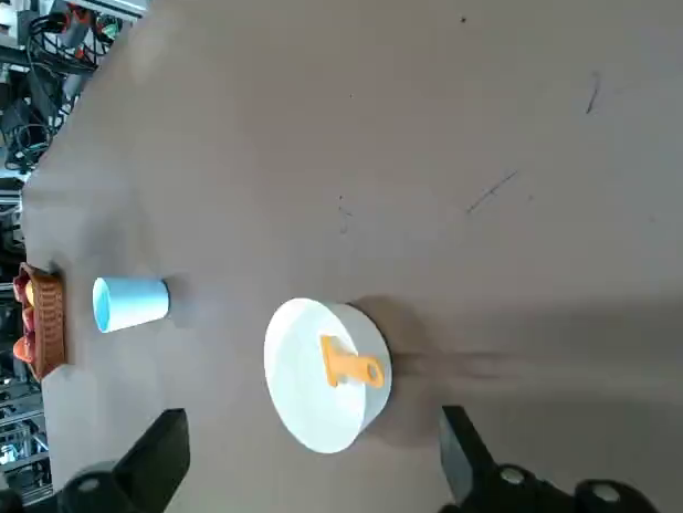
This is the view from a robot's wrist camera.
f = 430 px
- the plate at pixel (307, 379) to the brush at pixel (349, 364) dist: 3.1in.
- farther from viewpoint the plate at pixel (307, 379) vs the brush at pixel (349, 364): The plate.
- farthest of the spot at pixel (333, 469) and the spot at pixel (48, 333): The spot at pixel (48, 333).
